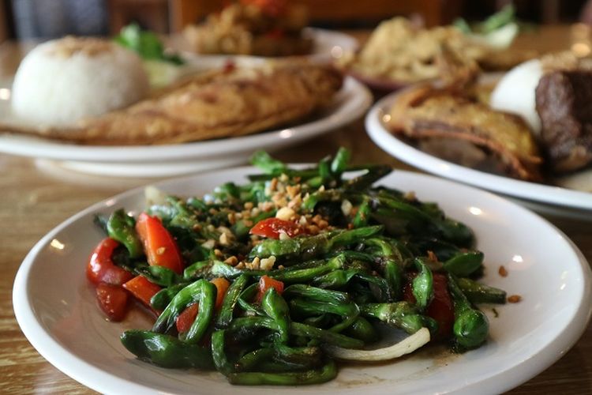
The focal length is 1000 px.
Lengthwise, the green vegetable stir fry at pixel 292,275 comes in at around 6.4 inches.
